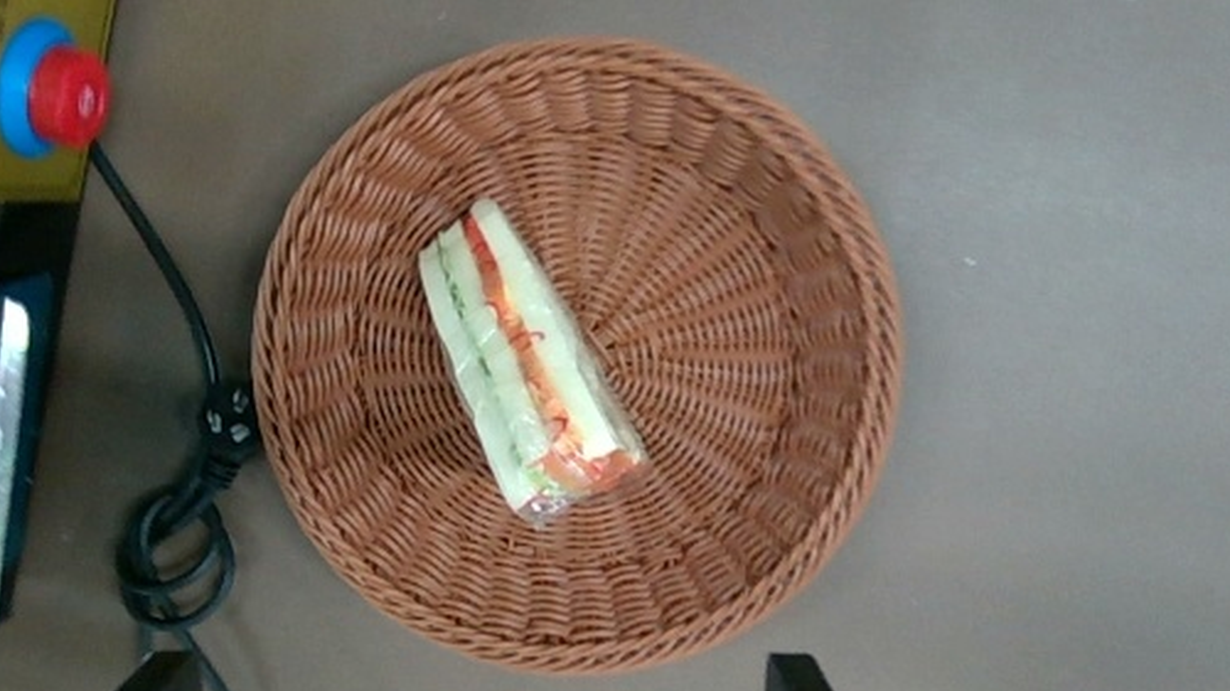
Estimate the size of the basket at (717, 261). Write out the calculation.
Physical size ≈ 29.0 cm
Opposite edges: (254, 355), (899, 355)
Size in the image = 899 - 254 = 645 px
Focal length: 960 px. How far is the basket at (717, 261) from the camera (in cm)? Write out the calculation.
Distance from the camera = focal length · physical size / size in the image = 960 · 29.0 / 645 = 43.2 cm
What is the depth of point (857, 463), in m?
0.429
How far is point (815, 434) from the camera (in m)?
0.457
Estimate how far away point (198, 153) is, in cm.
47.4
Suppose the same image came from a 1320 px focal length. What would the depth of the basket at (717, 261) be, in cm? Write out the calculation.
Distance from the camera = focal length · physical size / size in the image = 1320 · 29.0 / 645 = 59.3 cm
